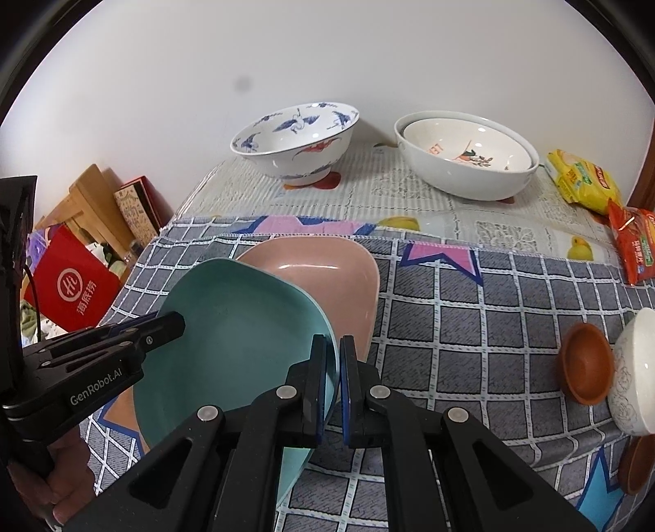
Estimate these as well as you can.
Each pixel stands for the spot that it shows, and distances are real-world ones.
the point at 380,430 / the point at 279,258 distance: 7.4 in.
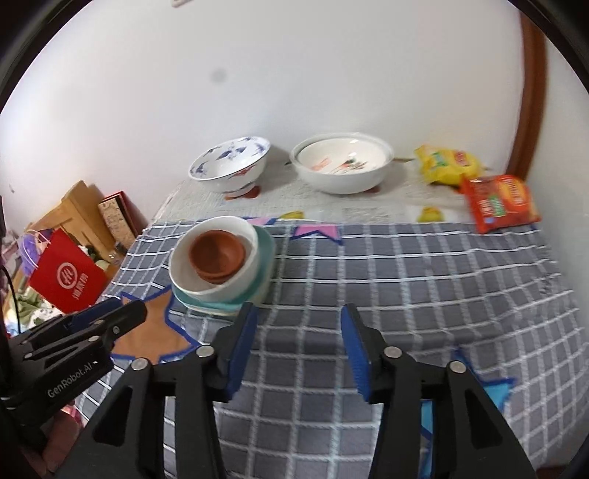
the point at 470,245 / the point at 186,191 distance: 24.7 in.
